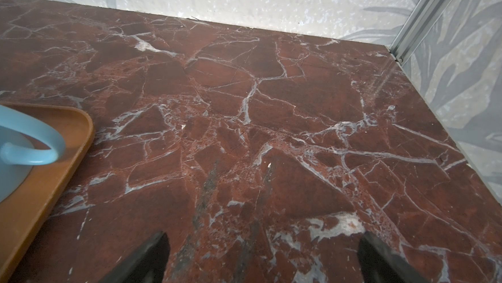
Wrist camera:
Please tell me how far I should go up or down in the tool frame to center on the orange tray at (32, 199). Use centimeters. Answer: 2.4 centimeters down
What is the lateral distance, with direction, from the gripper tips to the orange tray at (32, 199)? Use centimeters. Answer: 17.4 centimeters to the left
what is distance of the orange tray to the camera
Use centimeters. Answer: 14.8 centimeters
